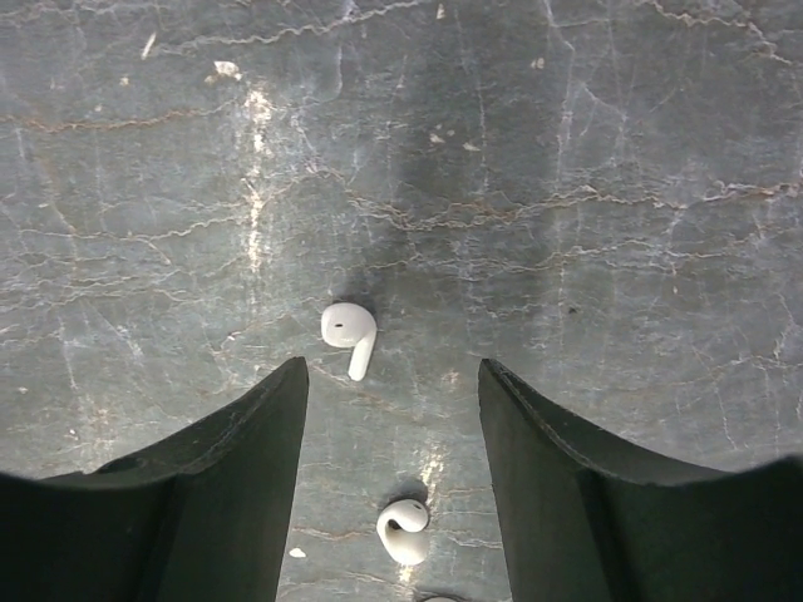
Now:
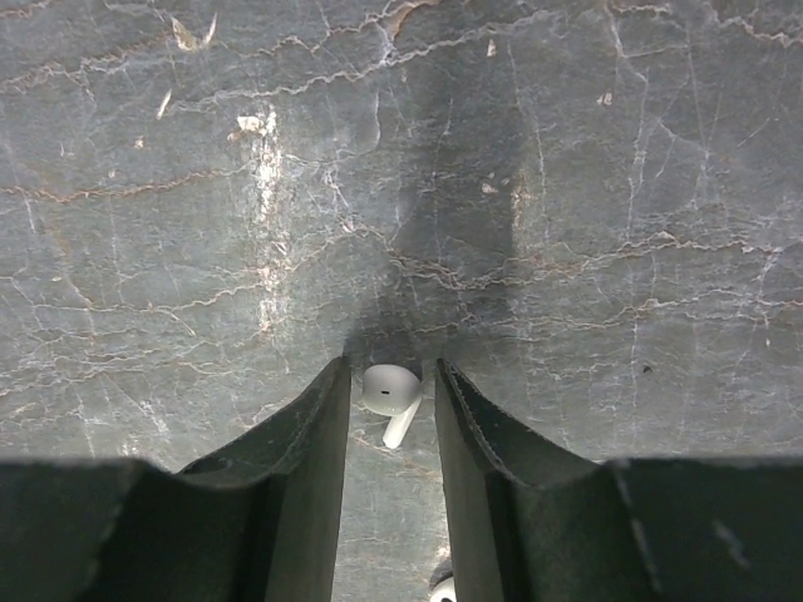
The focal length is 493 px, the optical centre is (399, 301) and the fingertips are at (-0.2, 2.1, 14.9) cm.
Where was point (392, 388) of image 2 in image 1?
[346, 322]
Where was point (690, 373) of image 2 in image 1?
[609, 316]
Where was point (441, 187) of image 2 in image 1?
[394, 135]
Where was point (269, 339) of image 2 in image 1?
[237, 270]
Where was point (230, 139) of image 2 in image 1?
[207, 82]
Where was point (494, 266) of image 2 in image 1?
[440, 210]
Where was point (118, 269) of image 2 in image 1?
[101, 198]
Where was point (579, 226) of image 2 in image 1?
[514, 176]
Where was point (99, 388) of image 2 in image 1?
[79, 311]
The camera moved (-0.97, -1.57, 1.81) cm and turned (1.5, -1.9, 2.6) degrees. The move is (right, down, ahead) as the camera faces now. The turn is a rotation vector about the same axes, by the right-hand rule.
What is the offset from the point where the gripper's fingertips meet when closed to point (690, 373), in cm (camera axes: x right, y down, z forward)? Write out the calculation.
Match in image 1: (609, 316)
Lens distortion: small
With the camera's turn undone = (609, 316) rotated by (-1.5, 1.9, -2.6) degrees = (630, 319)
Parallax in x = 630 - 690 = -60 px
Pixels from centre = 630 - 399 = 231 px
Depth = (focal length * move right - pixels from centre * move ahead) / parallax = (493 * (-0.97) - 231 * 1.81) / (-60) = (-478.21 - 418.11) / (-60) = -896.32 / (-60) = 14.9 cm
Right of the camera = (x - centre x) * depth / focal length = (690 - 399) * 14.9 / 493 = 8.8 cm
Down from the camera = (y - centre y) * depth / focal length = (373 - 301) * 14.9 / 493 = 2.2 cm
Offset = (right, down, depth) - fingertips = (8.8, 2.2, 14.9) - (-0.2, 2.1, 14.9) = (9.0, 0.1, 0.0) cm
Would closing now pinch that exact spot? no
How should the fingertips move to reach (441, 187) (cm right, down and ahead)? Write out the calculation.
Match in image 1: (394, 135)
Lens distortion: small
With the camera's turn undone = (394, 135) rotated by (-1.5, 1.9, -2.6) degrees = (403, 149)
Parallax in x = 403 - 441 = -38 px
Pixels from centre = 403 - 399 = 4 px
Depth = (focal length * move right - pixels from centre * move ahead) / parallax = (493 * (-0.97) - 4 * 1.81) / (-38) = (-478.21 - 7.24) / (-38) = -485.45 / (-38) = 12.8 cm
Right of the camera = (x - centre x) * depth / focal length = (441 - 399) * 12.8 / 493 = 1.1 cm
Down from the camera = (y - centre y) * depth / focal length = (187 - 301) * 12.8 / 493 = -3.0 cm
Offset = (right, down, depth) - fingertips = (1.1, -3.0, 12.8) - (-0.2, 2.1, 14.9) = (1.3, -5.1, -2.1) cm
Would closing now pinch that exact spot? no
